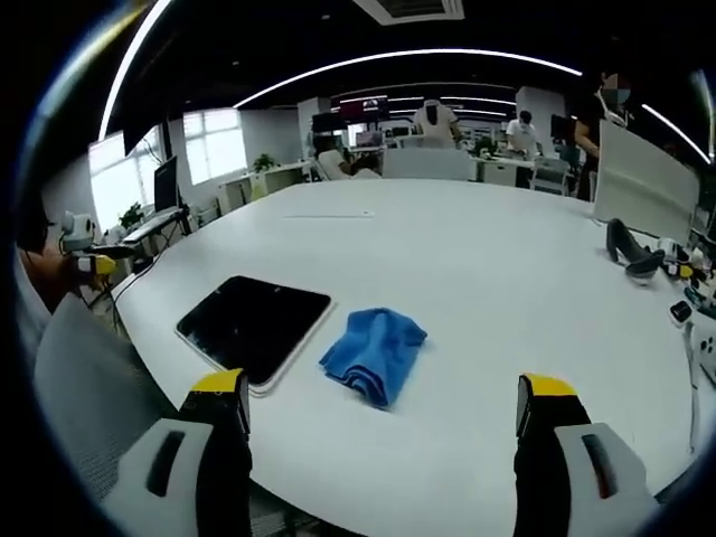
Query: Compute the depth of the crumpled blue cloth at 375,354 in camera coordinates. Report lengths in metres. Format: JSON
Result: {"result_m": 0.197}
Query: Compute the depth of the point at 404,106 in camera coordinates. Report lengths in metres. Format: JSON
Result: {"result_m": 3.897}
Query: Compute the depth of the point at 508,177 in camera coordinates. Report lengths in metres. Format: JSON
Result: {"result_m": 2.372}
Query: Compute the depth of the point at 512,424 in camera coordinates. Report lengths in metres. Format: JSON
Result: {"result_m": 0.142}
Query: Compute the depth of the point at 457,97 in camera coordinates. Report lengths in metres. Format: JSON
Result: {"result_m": 3.688}
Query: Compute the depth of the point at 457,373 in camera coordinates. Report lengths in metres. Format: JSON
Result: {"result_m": 0.199}
